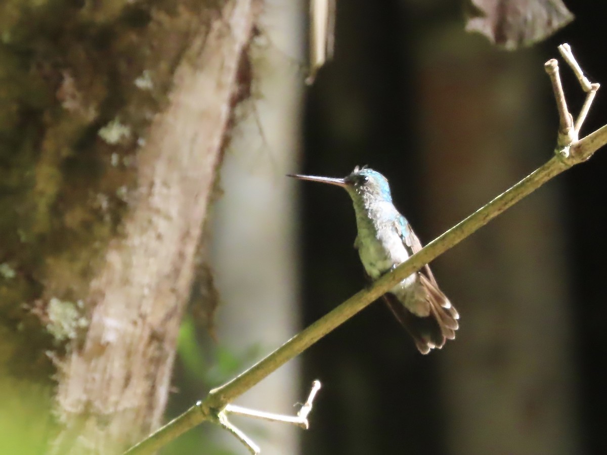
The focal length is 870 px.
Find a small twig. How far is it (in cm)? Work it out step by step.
Position in the image: (280, 416)
Edges: (224, 412), (310, 408)
Apparent size = sqrt((310 - 224)**2 + (412 - 408)**2) = 86 px
Actual size ~ 2.8 cm
Depth = focal length * actual size / apparent size = 870 * 2.8 / 86 = 28.3 cm
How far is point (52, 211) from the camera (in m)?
0.31
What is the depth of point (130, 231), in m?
0.32
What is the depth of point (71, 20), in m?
0.32
